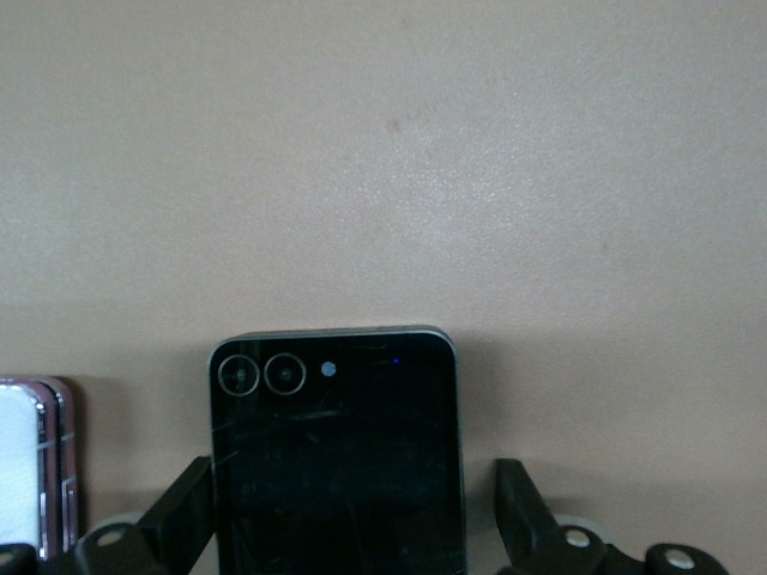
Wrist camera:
A hand sweeping in sideways from the right side of the frame would come level with which one first, the black phone seen at (336, 455) or the lilac-white phone seen at (36, 461)? Answer: the black phone
Making a two-panel strip of the black phone seen at (336, 455) and the lilac-white phone seen at (36, 461) arranged as they are in the photo, which panel goes on the right, the lilac-white phone seen at (36, 461) or the black phone seen at (336, 455)? Answer: the black phone
